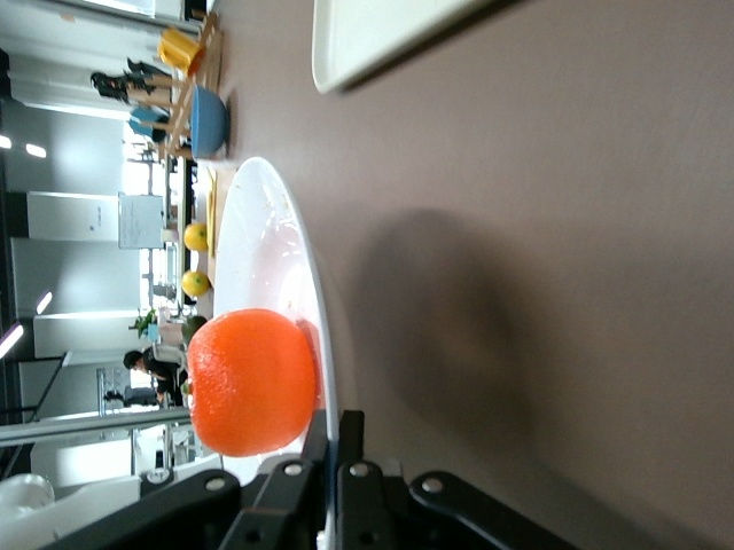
<question>Where in the image can you see a thin white plate? Answer 'None' if you can't see it.</question>
<answer>column 258, row 241</answer>
<question>Give the pixel coordinates of an orange. Answer 'None' if you can't see it.</question>
<answer>column 254, row 383</answer>
